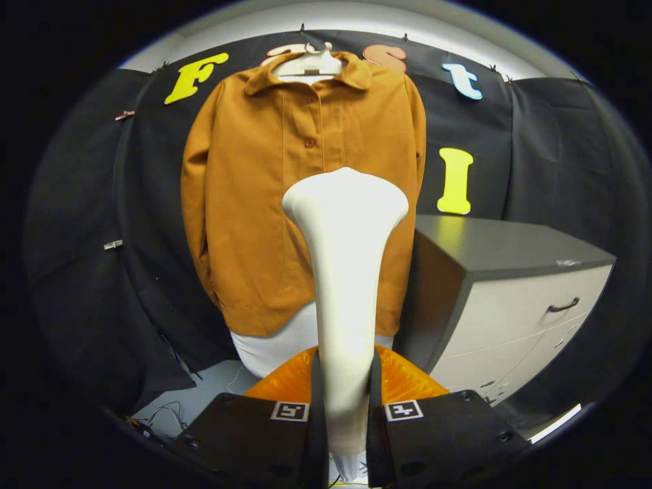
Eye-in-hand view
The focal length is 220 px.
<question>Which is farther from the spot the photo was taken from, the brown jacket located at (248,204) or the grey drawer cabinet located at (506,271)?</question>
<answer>the brown jacket</answer>
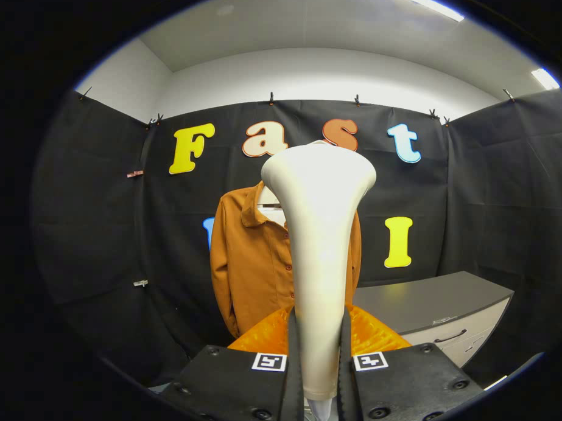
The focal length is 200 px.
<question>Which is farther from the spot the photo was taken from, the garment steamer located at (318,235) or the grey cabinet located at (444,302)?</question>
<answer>the grey cabinet</answer>
